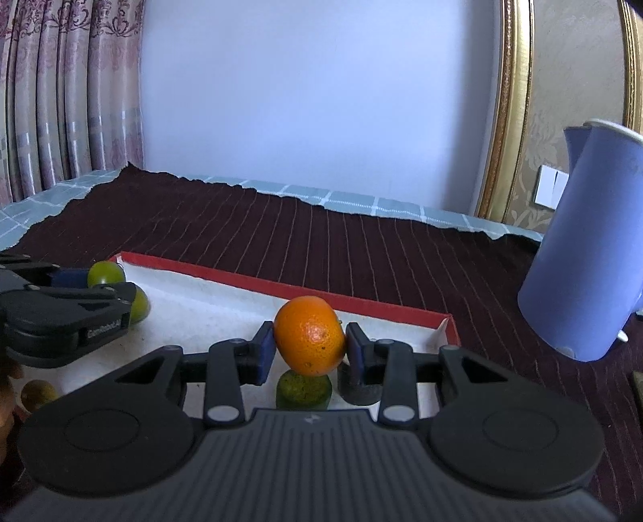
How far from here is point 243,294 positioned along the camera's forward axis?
0.242 metres

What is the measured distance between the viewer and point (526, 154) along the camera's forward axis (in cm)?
49.6

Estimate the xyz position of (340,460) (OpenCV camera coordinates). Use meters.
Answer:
(0.005, 0.037, 0.044)

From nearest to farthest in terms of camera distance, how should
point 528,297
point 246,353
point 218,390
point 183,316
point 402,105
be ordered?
point 218,390 → point 246,353 → point 183,316 → point 528,297 → point 402,105

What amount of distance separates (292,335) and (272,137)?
0.807 m

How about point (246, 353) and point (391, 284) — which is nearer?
point (246, 353)

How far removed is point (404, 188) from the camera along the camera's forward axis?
29.62 inches

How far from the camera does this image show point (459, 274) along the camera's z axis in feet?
1.079

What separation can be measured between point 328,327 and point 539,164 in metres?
0.655

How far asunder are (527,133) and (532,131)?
1.4cm

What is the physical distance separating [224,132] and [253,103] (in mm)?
141

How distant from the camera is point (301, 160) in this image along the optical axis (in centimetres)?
82.7

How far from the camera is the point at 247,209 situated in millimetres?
455

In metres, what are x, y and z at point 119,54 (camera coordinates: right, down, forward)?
(-0.752, -0.785, 0.796)

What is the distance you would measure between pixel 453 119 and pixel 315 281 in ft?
1.941

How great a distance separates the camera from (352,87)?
0.682 metres

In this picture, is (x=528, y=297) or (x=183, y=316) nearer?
(x=183, y=316)

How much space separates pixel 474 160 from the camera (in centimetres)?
64.3

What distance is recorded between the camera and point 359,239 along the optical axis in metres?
0.388

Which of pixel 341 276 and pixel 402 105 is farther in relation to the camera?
pixel 402 105

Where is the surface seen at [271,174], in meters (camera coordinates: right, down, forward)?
(-0.119, -0.242, 0.879)

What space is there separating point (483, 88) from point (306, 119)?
1.571 feet

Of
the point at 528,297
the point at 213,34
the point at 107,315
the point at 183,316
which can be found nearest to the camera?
the point at 107,315
